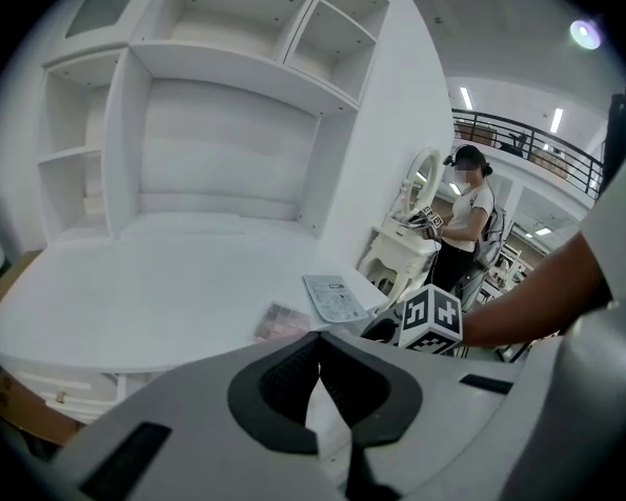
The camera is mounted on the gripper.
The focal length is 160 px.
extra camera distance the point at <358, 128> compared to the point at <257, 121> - 21.8 cm
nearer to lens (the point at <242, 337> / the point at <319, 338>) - the point at <319, 338>
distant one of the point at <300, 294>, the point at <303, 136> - the point at <303, 136>
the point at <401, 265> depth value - 106.6 cm
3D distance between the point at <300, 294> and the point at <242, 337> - 15.1 cm
